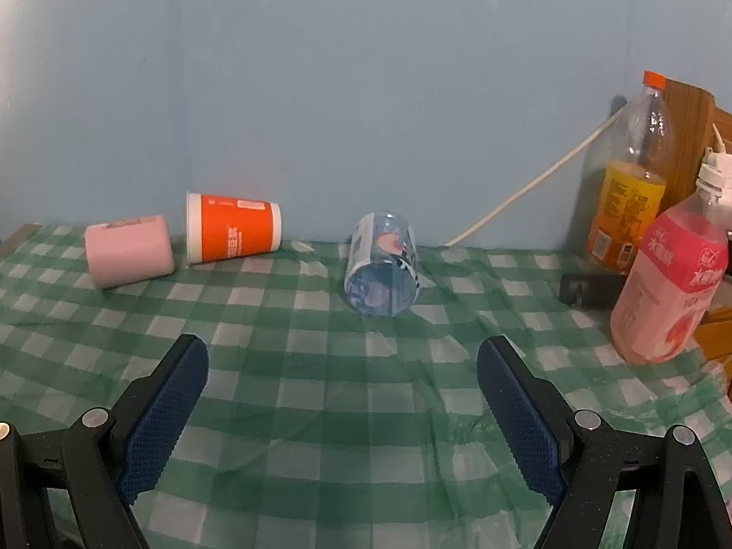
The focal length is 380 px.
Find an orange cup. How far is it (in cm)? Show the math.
Location: (223, 225)
Edge pixels: (234, 198), (234, 257)
Apparent span = 257 - 198 = 59 px
True span ~ 6.9 cm
Distance = focal length * true span / apparent span = 380 * 6.9 / 59 = 44.4 cm
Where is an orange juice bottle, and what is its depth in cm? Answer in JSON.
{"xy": [641, 136], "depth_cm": 38.1}
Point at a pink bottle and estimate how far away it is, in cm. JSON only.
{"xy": [662, 328], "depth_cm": 25.6}
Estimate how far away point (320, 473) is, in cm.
22.1
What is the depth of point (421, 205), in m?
0.475
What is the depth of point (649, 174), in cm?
35.3
